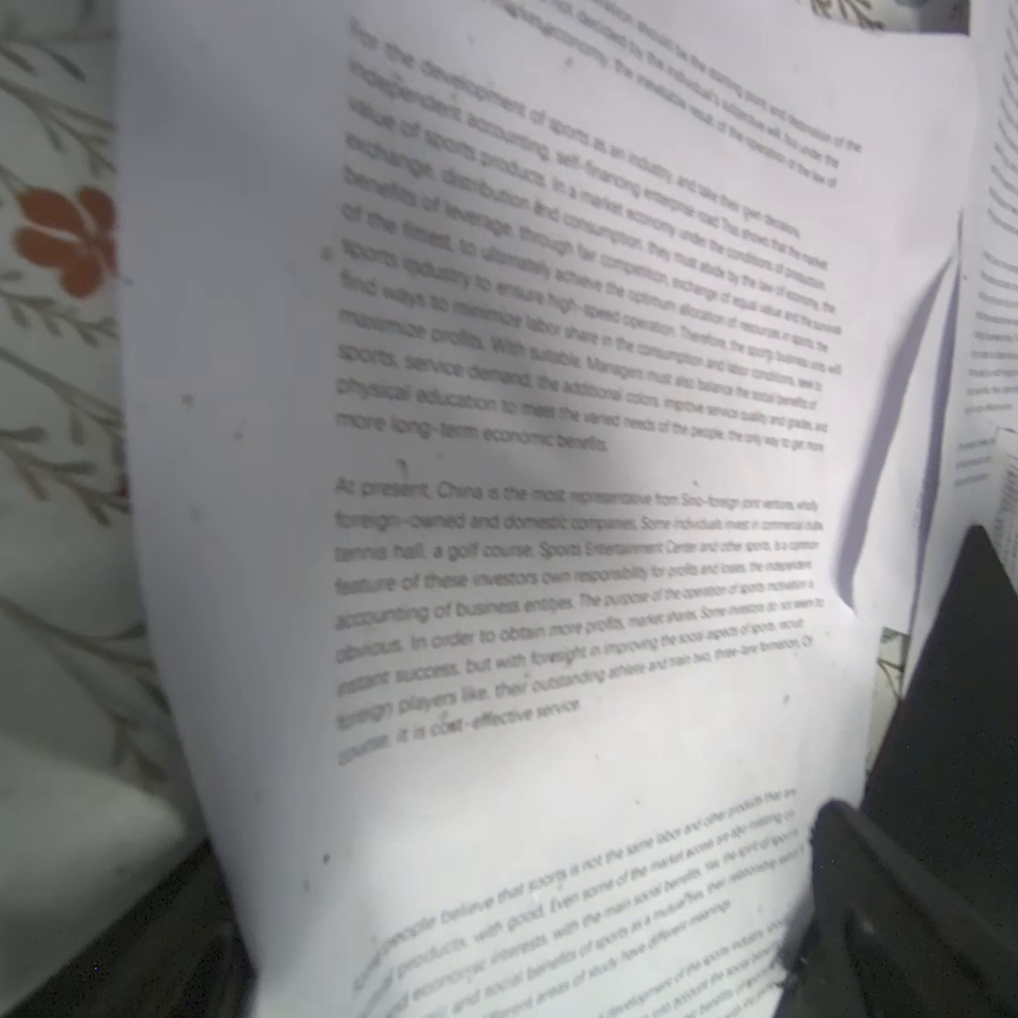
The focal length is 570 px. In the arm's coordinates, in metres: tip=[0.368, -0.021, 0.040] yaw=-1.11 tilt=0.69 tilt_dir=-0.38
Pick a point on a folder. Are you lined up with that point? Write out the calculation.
Folder: pixel (987, 705)
Spot straight below the gripper: (467, 772)
Error right in the picture ≈ 0.236 m
Error up in the picture ≈ -0.031 m (measured in the arm's xy plane; from this camera angle, the point appears above the landing spot)
Picture right, in the arm's axes = (cos(yaw), sin(yaw)) = (cos(-1.11), sin(-1.11)) = (0.445, -0.896)
Picture up, in the arm's axes = (-sin(yaw), cos(yaw)) = (0.896, 0.445)
Move = error right × picture right + error up × picture up = 0.236 × (0.445, -0.896) + (-0.031) × (0.896, 0.445) = (0.077, -0.225) m
Goal = tip + move = (0.368, -0.021) + (0.077, -0.225) = (0.445, -0.246) m
Length of the move = √(0.077² + (-0.225)²) = 0.238 m
Lined up (within 0.02 m)? 0.238 ≥ 0.02, so no
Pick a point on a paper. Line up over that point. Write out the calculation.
Paper: pixel (520, 442)
Spot straight below the gripper: (467, 772)
Error right in the picture ≈ 0.011 m
Error up in the picture ≈ 0.064 m
Picture right, in the arm's axes = (cos(yaw), sin(yaw)) = (cos(-1.11), sin(-1.11)) = (0.445, -0.896)
Picture up, in the arm's axes = (-sin(yaw), cos(yaw)) = (0.896, 0.445)
Move = error right × picture right + error up × picture up = 0.011 × (0.445, -0.896) + 0.064 × (0.896, 0.445) = (0.062, 0.019) m
Goal = tip + move = (0.368, -0.021) + (0.062, 0.019) = (0.430, -0.002) m
Length of the move = √(0.062² + 0.019²) = 0.065 m
Already lined up (within 0.02 m)? 0.065 ≥ 0.02, so no
